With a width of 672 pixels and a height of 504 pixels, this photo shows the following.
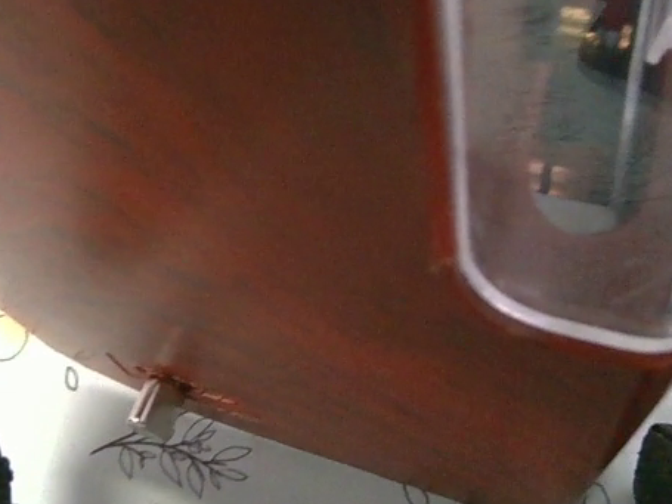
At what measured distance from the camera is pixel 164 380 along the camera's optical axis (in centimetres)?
10.2

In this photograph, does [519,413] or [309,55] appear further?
[519,413]

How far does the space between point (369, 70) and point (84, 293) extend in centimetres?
5.6

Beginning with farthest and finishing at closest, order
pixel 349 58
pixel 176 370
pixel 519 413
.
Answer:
1. pixel 176 370
2. pixel 519 413
3. pixel 349 58

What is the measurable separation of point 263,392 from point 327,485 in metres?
0.028

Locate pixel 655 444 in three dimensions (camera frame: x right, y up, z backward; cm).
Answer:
(4.5, -2.7, -9.1)

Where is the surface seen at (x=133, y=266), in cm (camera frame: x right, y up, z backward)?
(-2.2, -0.2, -6.7)

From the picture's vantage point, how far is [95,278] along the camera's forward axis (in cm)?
7.3

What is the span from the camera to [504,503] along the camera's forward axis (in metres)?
0.092

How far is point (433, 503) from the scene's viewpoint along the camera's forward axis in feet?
0.331

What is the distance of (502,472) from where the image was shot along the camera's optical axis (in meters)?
0.081

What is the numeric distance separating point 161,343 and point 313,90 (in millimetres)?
55

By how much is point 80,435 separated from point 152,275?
0.058 meters

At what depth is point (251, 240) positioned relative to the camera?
0.055 m

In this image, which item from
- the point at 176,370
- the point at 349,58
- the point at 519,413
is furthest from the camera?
the point at 176,370

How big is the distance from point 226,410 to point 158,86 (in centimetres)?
6.7

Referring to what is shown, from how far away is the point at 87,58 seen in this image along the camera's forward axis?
0.141 feet

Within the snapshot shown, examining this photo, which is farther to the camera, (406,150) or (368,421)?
(368,421)

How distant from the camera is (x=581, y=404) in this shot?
0.062m

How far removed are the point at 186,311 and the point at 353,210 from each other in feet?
0.105

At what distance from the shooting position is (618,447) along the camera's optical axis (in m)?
0.070

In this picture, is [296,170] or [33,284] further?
[33,284]

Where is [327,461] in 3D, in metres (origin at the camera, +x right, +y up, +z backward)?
(-0.002, -0.035, -0.105)
